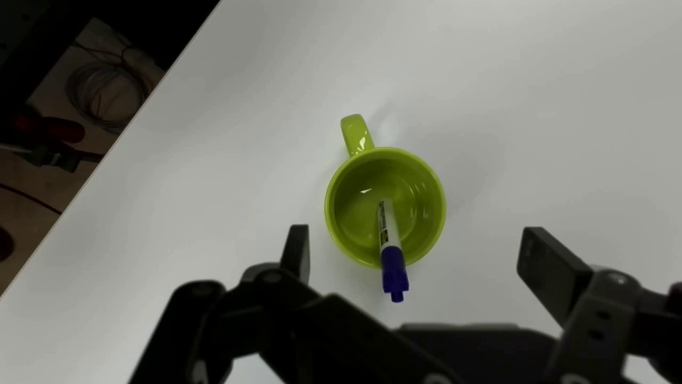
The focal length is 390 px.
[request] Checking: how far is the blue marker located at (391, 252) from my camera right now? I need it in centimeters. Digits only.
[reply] 26
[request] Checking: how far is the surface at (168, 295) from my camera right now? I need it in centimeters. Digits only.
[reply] 37
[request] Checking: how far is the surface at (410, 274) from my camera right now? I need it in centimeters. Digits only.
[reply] 37
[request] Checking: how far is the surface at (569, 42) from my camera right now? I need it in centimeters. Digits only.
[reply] 37
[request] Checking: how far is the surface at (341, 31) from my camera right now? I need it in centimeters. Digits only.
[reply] 38
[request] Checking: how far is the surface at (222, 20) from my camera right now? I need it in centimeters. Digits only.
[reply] 38
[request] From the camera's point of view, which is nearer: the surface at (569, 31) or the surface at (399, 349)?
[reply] surface at (399, 349)
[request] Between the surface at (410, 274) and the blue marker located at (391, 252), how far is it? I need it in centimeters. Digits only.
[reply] 12
